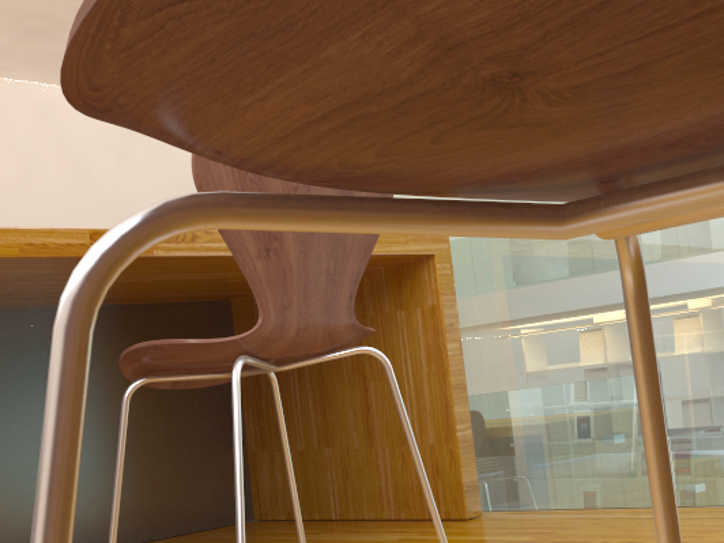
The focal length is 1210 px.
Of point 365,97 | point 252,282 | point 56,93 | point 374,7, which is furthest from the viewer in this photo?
point 56,93

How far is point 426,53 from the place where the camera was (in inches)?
10.4

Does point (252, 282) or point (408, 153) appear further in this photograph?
point (252, 282)

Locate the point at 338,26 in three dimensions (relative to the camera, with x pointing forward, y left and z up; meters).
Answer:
(0.26, 0.00, 0.05)

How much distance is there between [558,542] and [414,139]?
1800 millimetres

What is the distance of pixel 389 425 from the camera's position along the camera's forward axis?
264cm

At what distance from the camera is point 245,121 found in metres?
0.31

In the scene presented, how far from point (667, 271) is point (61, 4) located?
620cm

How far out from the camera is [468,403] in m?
2.54

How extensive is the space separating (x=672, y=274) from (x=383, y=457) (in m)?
0.78

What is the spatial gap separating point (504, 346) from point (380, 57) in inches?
91.3

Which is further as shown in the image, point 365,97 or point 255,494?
point 255,494

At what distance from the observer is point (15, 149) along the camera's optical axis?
8.89 meters

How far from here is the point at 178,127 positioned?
1.07 ft

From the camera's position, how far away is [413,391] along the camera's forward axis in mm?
2589

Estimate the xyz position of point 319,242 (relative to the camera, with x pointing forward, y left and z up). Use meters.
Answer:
(1.82, 0.06, 0.04)

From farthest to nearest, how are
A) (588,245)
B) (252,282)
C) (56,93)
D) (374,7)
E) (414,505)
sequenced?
(56,93), (414,505), (588,245), (252,282), (374,7)

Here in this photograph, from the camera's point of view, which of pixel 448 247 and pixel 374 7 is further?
pixel 448 247

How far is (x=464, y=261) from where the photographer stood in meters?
2.63

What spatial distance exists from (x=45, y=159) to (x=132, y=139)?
794 millimetres

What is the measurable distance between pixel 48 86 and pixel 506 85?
9.28 m

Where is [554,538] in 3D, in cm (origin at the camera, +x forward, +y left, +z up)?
(207, -33, -46)

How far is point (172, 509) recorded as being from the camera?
285cm
